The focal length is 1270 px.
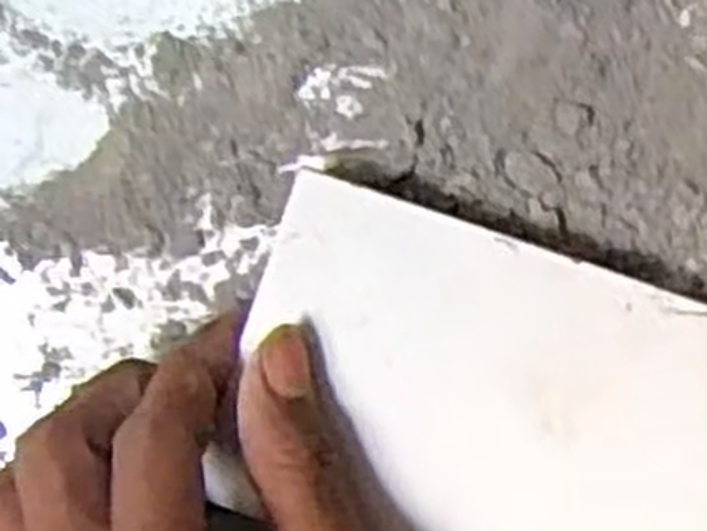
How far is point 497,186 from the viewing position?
1.024ft

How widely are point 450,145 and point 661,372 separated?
0.247ft

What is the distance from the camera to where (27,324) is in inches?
13.21

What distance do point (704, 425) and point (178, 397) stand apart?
0.412 ft

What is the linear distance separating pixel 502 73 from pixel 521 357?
70 mm

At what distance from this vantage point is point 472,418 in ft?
1.000

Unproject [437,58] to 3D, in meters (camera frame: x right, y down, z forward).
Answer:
(0.021, -0.051, 0.313)

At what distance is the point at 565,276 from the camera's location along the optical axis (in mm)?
299

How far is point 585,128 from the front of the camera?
1.015 ft

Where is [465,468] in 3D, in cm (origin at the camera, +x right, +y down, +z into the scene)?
(2.7, 5.0, 30.8)

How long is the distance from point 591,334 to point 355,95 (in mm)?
84

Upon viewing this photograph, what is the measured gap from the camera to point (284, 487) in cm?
29.7

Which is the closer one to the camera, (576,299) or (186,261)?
(576,299)

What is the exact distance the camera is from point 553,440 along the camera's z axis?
304 mm

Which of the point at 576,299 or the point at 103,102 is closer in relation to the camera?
the point at 576,299

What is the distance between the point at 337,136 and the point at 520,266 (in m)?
0.059

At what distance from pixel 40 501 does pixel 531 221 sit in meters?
0.134

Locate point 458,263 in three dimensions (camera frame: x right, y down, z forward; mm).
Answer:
(25, -1, 300)

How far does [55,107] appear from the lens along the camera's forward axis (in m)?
0.329

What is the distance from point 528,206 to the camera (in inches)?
12.27
